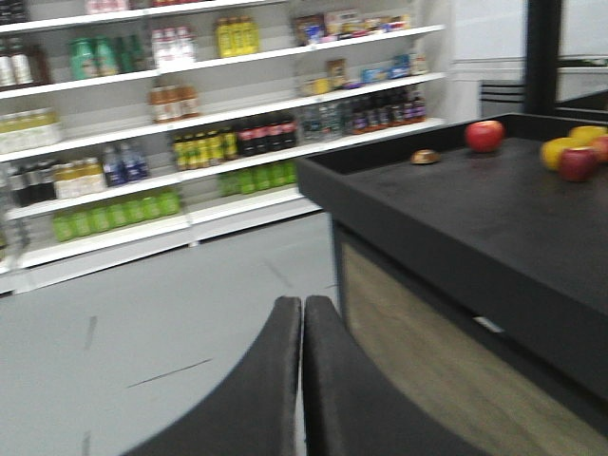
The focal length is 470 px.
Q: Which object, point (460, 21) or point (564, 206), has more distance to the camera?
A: point (460, 21)
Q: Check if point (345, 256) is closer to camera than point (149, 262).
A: yes
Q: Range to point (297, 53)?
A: roughly 2.86 metres
